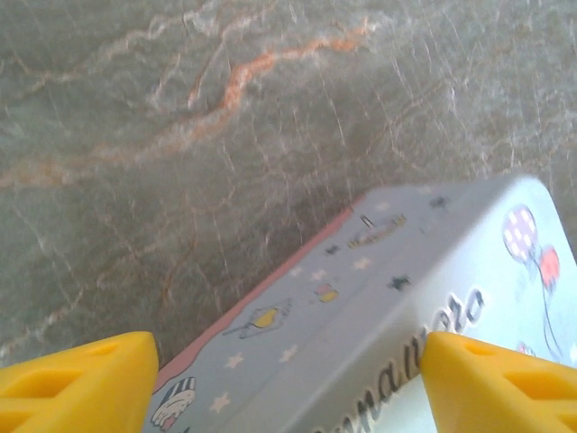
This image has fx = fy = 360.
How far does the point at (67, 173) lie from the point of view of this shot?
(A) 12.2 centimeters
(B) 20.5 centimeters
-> (A) 12.2 centimeters
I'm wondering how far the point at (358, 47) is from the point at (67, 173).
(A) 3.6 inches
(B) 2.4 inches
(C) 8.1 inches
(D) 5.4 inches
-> (D) 5.4 inches
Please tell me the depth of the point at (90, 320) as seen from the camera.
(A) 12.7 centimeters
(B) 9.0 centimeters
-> (A) 12.7 centimeters
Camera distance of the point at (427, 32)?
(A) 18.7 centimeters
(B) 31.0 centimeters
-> (A) 18.7 centimeters
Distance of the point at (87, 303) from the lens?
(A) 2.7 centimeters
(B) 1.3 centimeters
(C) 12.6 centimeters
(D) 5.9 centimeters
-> (C) 12.6 centimeters
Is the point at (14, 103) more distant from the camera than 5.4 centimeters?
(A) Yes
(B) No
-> (A) Yes
